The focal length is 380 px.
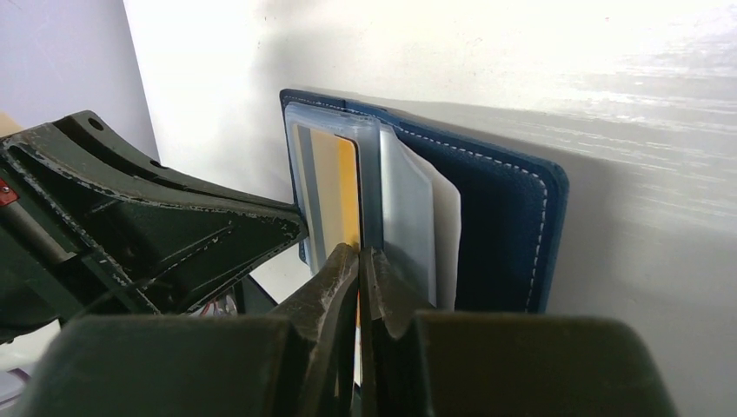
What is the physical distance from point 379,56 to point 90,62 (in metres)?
0.61

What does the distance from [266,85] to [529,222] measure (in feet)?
0.60

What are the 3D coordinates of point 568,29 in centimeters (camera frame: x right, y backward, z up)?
(4.9, -9.0, 4.3)

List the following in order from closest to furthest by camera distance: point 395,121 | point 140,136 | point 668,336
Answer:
1. point 668,336
2. point 395,121
3. point 140,136

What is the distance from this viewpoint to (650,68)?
0.08 m

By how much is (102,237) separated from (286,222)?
3.03 inches

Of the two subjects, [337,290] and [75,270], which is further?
[75,270]

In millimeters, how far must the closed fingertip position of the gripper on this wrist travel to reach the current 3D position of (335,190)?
31

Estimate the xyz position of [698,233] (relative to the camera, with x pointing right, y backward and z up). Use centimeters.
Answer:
(7.1, -7.9, -0.6)

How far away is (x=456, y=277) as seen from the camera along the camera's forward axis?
129mm

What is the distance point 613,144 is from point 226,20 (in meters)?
0.25

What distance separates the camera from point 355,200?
0.15m

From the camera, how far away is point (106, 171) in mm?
159

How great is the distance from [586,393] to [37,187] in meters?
0.18

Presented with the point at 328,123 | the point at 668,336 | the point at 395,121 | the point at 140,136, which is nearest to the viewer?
the point at 668,336

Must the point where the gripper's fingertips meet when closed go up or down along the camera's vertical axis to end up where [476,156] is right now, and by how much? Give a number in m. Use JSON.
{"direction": "up", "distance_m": 0.033}

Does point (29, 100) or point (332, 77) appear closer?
point (332, 77)

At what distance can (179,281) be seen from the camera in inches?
6.93

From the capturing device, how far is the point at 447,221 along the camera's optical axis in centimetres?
11.7

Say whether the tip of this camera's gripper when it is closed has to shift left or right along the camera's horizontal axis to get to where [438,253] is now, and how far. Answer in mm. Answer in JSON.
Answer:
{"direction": "right", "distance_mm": 26}

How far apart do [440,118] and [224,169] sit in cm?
26.6

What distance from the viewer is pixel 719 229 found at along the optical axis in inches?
3.01

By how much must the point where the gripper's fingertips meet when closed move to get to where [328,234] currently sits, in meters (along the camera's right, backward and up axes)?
(-0.015, -0.028, 0.005)

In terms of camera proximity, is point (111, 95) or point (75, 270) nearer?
point (75, 270)

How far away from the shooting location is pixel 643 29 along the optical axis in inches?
3.08

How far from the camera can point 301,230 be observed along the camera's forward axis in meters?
0.19

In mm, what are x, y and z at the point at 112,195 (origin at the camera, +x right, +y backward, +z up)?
(-103, -151, 4)
